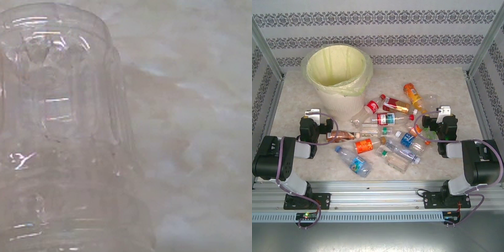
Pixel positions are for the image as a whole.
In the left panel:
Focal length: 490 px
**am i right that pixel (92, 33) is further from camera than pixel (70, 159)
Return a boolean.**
true

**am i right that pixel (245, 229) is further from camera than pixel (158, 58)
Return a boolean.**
false

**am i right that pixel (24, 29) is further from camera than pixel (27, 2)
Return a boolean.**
false

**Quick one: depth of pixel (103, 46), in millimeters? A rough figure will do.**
about 177 millimeters

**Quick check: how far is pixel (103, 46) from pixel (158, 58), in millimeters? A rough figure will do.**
about 120 millimeters

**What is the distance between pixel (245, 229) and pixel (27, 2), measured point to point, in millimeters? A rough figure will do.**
about 202 millimeters

